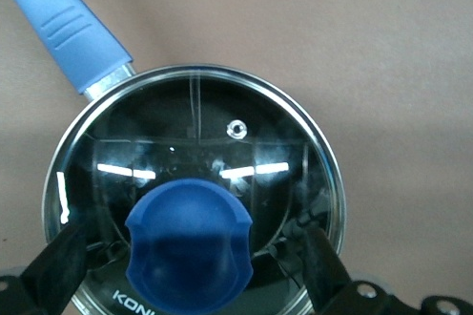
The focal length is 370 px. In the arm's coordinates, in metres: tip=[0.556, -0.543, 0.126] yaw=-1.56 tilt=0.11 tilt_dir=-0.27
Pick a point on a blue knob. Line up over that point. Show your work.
Blue knob: pixel (187, 248)
Going straight down, the gripper lands at: (195, 248)
Gap right in the picture ~ -0.004 m
Gap up in the picture ~ 0.000 m
Picture right, in the arm's axes = (cos(yaw), sin(yaw)) = (cos(-1.56), sin(-1.56)) = (0.011, -1.000)
Picture up, in the arm's axes = (-sin(yaw), cos(yaw)) = (1.000, 0.011)
Move = gap right * picture right + gap up * picture up = -0.004 * (0.011, -1.000) + 0.000 * (1.000, 0.011) = (0.000, 0.004) m
New position = tip + move = (0.556, -0.543) + (0.000, 0.004) = (0.556, -0.539) m
Distance to move = sqrt(0.000**2 + 0.004**2) = 0.004 m
Lined up before the move (within 0.02 m)? 0.004 < 0.02, so yes
